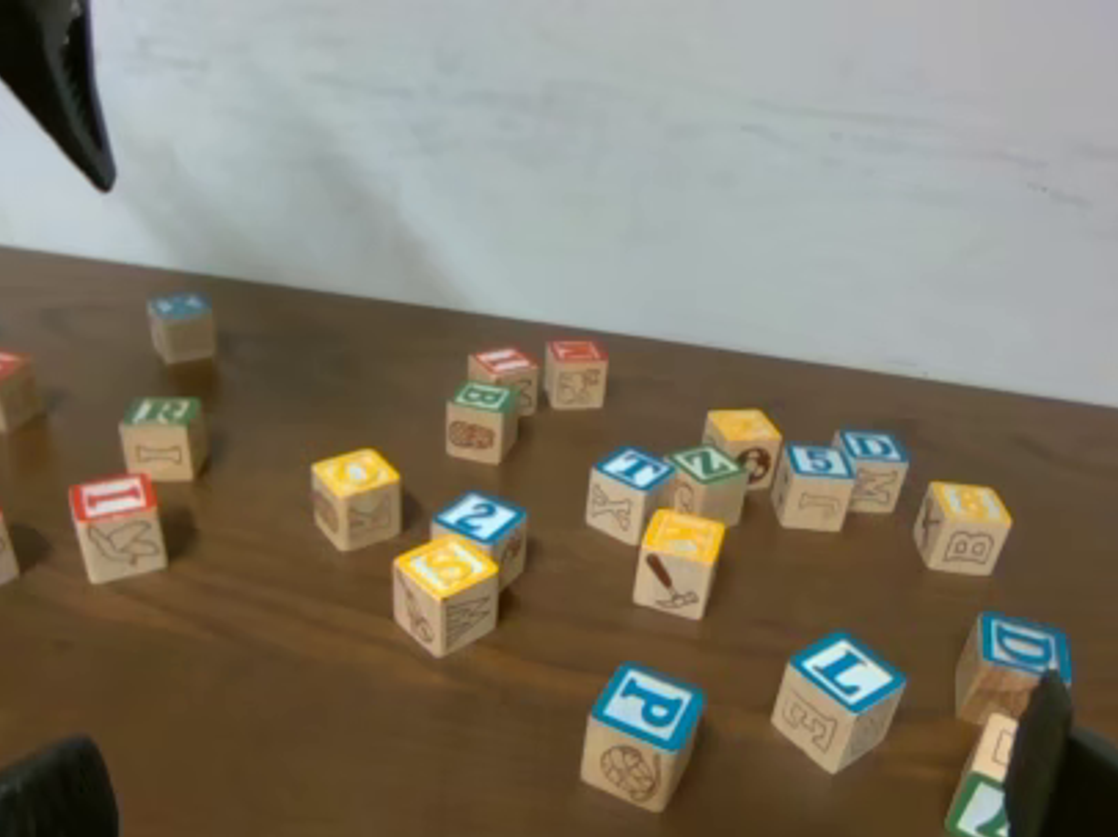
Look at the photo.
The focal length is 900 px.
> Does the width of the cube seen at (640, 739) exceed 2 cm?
yes
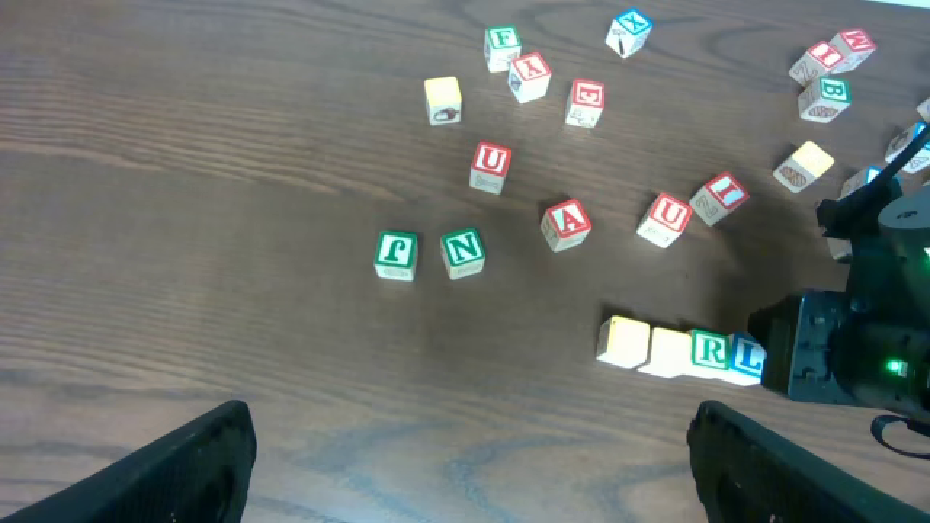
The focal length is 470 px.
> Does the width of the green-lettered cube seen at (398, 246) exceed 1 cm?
yes
